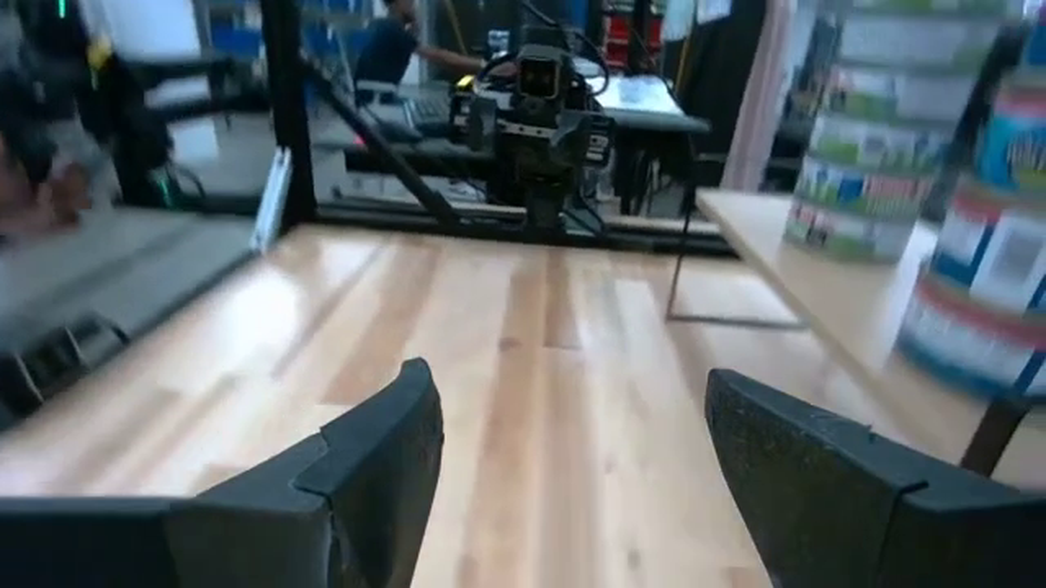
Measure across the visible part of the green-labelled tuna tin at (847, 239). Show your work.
Physical size ≈ 3.1 cm
Edge pixels: (844, 258), (852, 215)
Size in the image = √((852 − 844)² + (258 − 215)²) = 44 px
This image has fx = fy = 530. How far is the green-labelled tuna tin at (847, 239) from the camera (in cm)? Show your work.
Distance from the camera = focal length × physical size / size in the image = 530 × 3.1 / 44 = 37.3 cm
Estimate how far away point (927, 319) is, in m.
0.236
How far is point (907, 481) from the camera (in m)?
0.061
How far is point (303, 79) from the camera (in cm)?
69.3
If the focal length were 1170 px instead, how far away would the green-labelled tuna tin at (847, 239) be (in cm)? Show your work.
Distance from the camera = focal length × physical size / size in the image = 1170 × 3.1 / 44 = 82.4 cm
